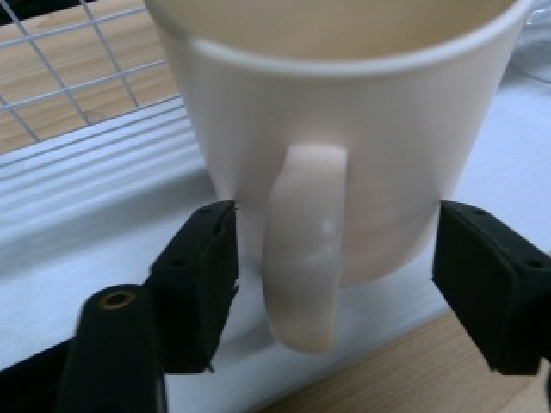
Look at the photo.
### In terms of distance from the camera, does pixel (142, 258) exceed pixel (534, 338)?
Yep.

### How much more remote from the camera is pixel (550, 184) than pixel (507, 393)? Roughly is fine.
24 millimetres.

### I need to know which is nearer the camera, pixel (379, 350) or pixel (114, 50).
Pixel (379, 350).

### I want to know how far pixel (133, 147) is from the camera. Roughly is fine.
181 millimetres.

